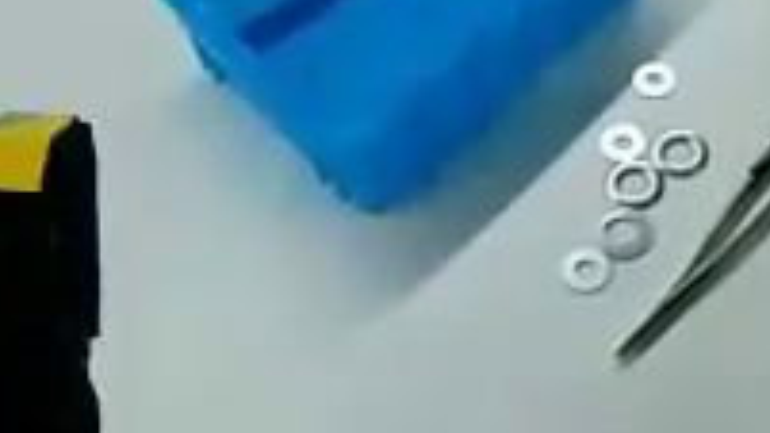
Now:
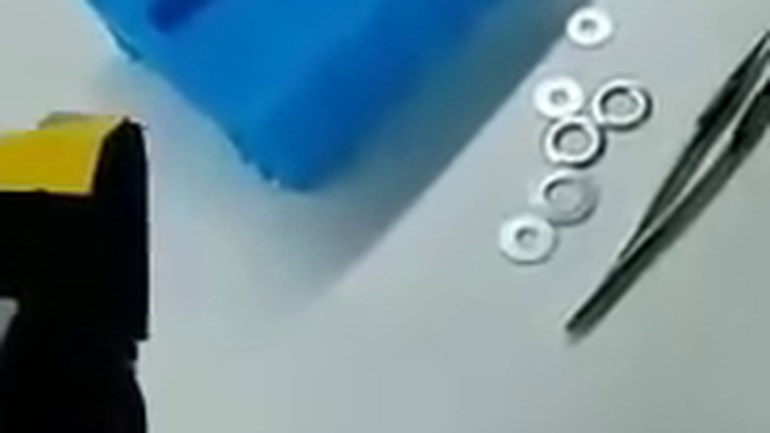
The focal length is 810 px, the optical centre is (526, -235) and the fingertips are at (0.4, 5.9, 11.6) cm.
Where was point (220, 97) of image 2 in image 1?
[302, 122]
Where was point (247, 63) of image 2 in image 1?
[330, 91]
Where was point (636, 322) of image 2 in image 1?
[683, 352]
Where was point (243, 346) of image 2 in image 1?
[302, 356]
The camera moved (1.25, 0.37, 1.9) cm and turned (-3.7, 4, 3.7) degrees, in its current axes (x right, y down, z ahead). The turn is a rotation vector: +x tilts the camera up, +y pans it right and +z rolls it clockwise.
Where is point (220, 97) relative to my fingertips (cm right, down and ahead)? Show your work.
In image 1: (302, 122)
Lens distortion: too large to triangulate
Estimated depth ≈ 19.1 cm
Right of the camera ≈ -8.1 cm
Down from the camera ≈ 8.8 cm
Offset = (right, down, depth) - fingertips = (-8.1, 8.8, 19.1) - (0.4, 5.9, 11.6) = (-8.5, 2.9, 7.5) cm
If I closed now, would that point be between the fingertips? no
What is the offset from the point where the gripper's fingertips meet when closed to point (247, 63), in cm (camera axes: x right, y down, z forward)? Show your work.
In image 1: (330, 91)
Lens distortion: too large to triangulate
Estimated depth ≈ 25.9 cm
Right of the camera ≈ -9.8 cm
Down from the camera ≈ 10.5 cm
Offset = (right, down, depth) - fingertips = (-9.8, 10.5, 25.9) - (0.4, 5.9, 11.6) = (-10.2, 4.6, 14.3) cm
If I closed now, would that point be between the fingertips? no
